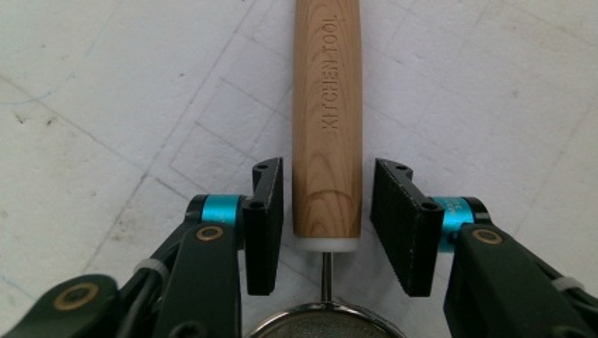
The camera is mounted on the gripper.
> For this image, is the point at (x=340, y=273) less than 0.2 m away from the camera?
yes
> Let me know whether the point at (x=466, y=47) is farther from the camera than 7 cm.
yes
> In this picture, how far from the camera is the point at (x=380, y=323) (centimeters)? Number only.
8.5
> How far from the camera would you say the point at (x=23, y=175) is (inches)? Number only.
4.9
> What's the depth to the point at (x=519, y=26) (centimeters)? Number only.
11.3
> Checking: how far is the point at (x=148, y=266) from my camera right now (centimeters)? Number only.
6.3
